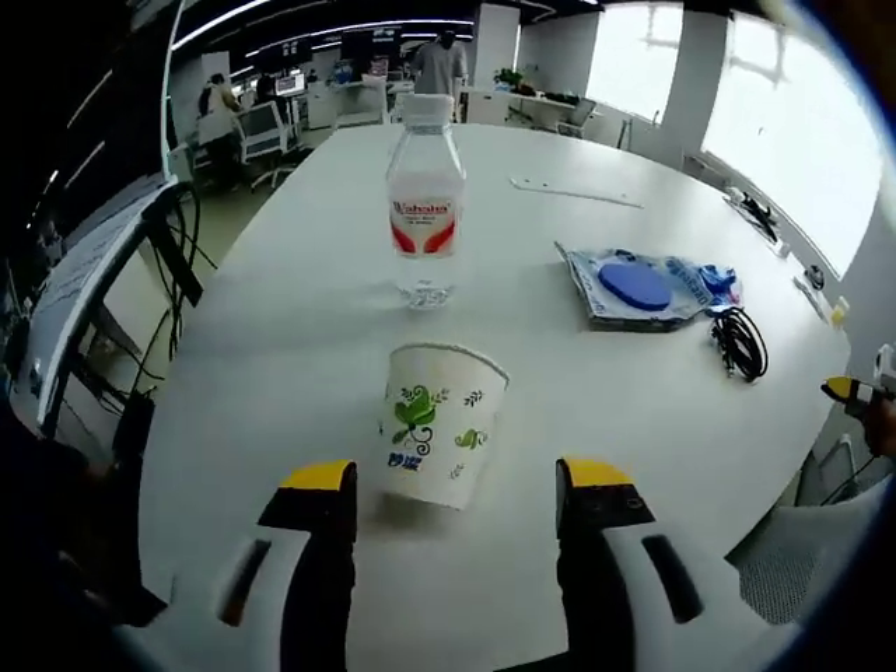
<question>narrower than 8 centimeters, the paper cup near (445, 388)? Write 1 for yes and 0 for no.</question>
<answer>1</answer>
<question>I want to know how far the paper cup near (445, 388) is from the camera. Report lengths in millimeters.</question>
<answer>147</answer>
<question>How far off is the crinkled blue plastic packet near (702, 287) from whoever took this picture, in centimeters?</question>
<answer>28.6</answer>
